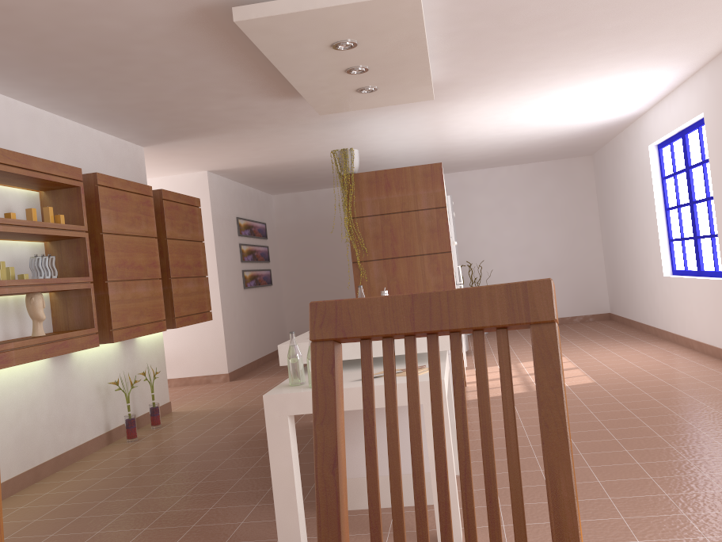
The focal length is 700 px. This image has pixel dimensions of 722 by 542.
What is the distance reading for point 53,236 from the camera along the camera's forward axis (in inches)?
173

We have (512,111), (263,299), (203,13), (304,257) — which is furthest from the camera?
(304,257)

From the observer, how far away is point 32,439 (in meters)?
4.51

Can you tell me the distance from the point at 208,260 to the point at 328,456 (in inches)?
299

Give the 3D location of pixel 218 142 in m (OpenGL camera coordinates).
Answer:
(-1.37, 1.24, -6.74)

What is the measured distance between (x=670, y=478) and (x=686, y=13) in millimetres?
2876

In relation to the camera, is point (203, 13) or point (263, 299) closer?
point (203, 13)

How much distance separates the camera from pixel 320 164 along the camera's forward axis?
871 cm

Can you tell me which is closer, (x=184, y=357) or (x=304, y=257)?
(x=184, y=357)

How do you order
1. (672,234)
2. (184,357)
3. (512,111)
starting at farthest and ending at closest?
1. (184,357)
2. (672,234)
3. (512,111)

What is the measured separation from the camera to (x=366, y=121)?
653 centimetres

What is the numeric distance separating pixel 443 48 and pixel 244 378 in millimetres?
5128

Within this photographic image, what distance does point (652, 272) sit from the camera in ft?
26.4

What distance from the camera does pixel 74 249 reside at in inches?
185

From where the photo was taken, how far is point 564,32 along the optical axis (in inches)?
177

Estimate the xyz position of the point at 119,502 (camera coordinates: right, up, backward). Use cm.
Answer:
(-131, -126, -385)

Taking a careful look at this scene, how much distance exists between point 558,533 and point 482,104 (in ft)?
19.2

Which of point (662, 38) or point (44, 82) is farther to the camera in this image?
point (662, 38)

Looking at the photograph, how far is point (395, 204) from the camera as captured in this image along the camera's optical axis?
6.28 metres

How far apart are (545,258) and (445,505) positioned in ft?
33.4

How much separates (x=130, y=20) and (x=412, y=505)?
2760 millimetres

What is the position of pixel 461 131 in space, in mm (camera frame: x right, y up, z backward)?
(1082, 1501, -7550)

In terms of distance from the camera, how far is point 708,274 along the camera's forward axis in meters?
6.53
